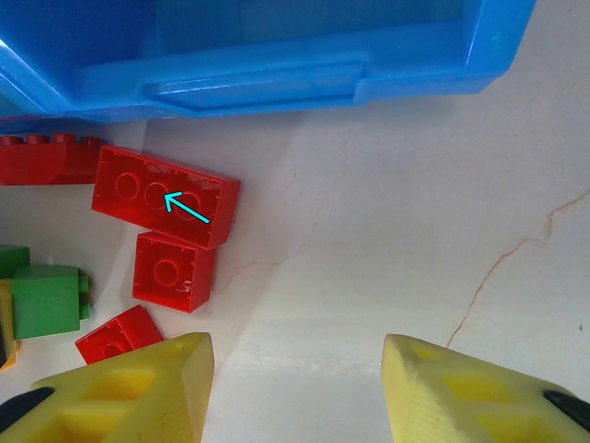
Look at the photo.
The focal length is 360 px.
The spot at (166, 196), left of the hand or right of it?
Left.
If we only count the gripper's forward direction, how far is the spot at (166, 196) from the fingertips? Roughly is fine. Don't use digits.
Eight centimetres.
